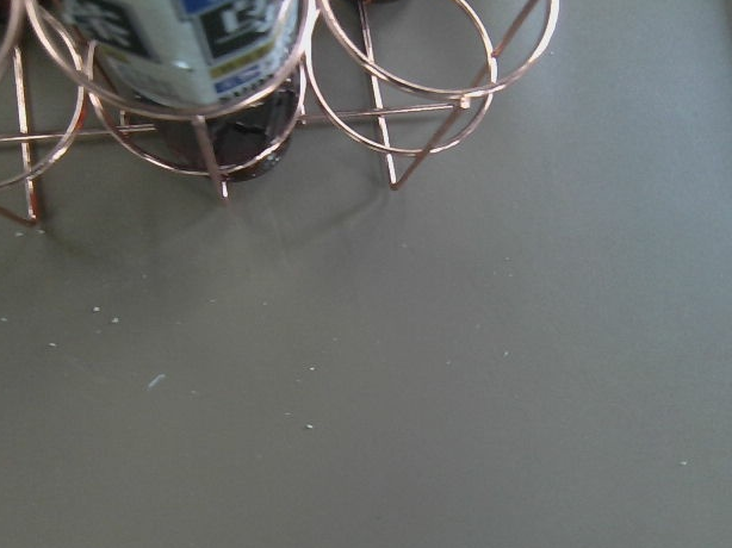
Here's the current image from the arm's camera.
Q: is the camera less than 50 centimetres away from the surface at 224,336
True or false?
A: true
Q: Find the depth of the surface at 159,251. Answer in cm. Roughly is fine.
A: 28
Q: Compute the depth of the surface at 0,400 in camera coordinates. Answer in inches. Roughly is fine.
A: 10
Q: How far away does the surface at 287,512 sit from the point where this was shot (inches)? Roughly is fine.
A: 11
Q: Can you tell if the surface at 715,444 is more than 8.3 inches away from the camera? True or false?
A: true
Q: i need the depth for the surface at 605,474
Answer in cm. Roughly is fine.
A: 31
